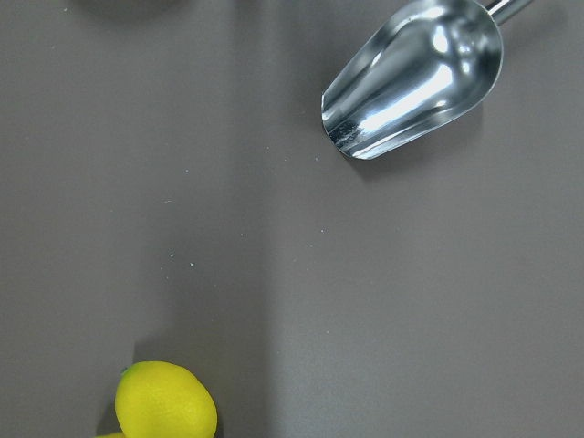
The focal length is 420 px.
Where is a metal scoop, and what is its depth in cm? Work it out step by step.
Location: (415, 77)
Opposite edges: (384, 24), (469, 109)
Span in the image = sqrt((469 - 384)**2 + (109 - 24)**2) = 120 px
Actual span ~ 9.6 cm
Depth = focal length * actual span / span in the image = 420 * 9.6 / 120 = 33.6 cm
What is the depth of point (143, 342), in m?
0.373
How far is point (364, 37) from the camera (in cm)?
37.0
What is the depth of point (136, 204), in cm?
37.7
